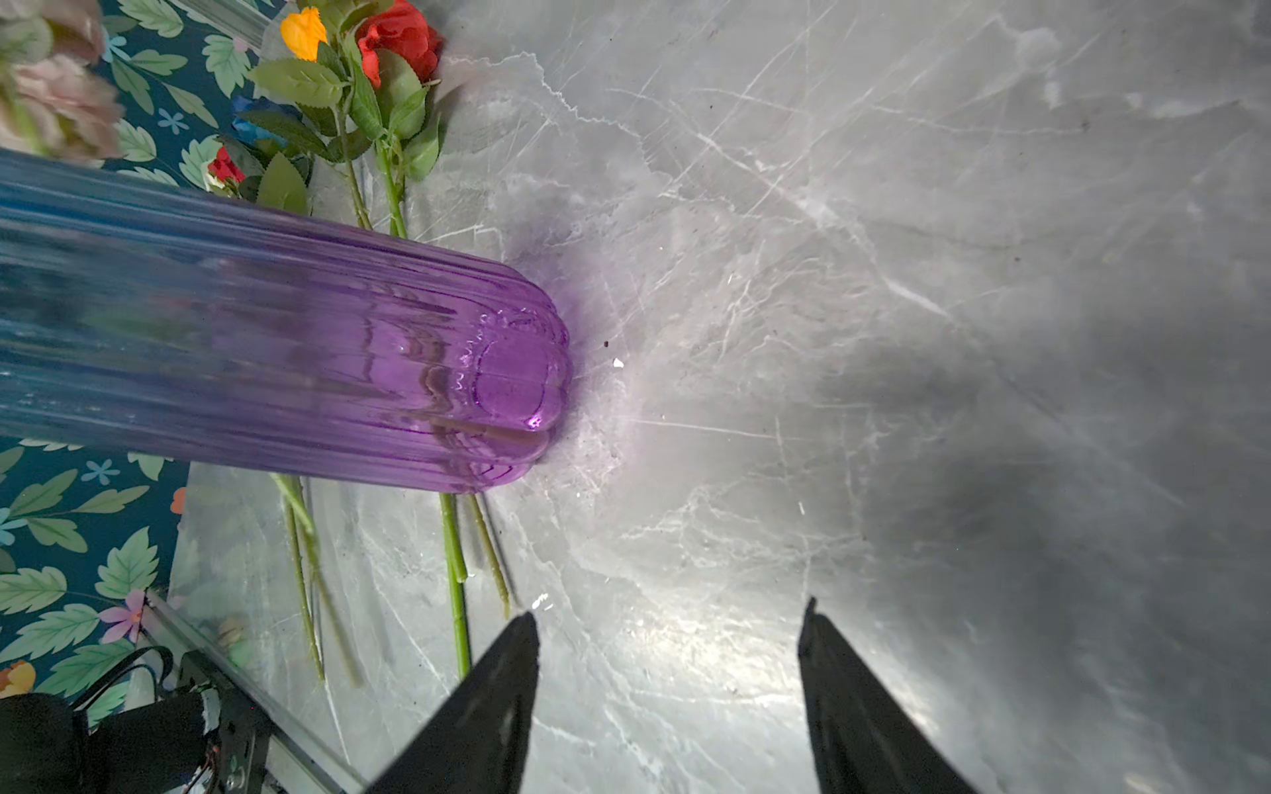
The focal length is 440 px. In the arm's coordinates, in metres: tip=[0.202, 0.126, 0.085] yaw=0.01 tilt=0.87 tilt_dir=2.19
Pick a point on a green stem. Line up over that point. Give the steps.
Green stem: at (478, 511)
Spot straight below the gripper: (779, 576)
Gap right in the picture: about -0.165 m
Gap up in the picture: about 0.018 m
Picture right, in the arm's axes = (cos(yaw), sin(yaw)) = (cos(0.01), sin(0.01)) = (1.000, 0.010)
Picture up, in the arm's axes = (-sin(yaw), cos(yaw)) = (-0.010, 1.000)
Move = gap right * picture right + gap up * picture up = -0.165 * (1.000, 0.010) + 0.018 * (-0.010, 1.000) = (-0.165, 0.016) m
Goal = tip + move = (0.202, 0.126) + (-0.165, 0.016) = (0.037, 0.142) m
Distance to move = sqrt((-0.165)^2 + 0.016^2) = 0.166 m
Lined up to begin with (within 0.02 m)? 0.166 >= 0.02, so no
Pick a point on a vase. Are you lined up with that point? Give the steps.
Vase: at (214, 329)
Spot straight below the gripper: (779, 576)
Gap right in the picture: about -0.130 m
Gap up in the picture: about 0.075 m
Picture right, in the arm's axes = (cos(yaw), sin(yaw)) = (cos(0.01), sin(0.01)) = (1.000, 0.010)
Picture up, in the arm's axes = (-sin(yaw), cos(yaw)) = (-0.010, 1.000)
Move = gap right * picture right + gap up * picture up = -0.130 * (1.000, 0.010) + 0.075 * (-0.010, 1.000) = (-0.131, 0.074) m
Goal = tip + move = (0.202, 0.126) + (-0.131, 0.074) = (0.071, 0.200) m
Distance to move = sqrt((-0.131)^2 + 0.074^2) = 0.150 m
Lined up (within 0.02 m)? 0.150 >= 0.02, so no
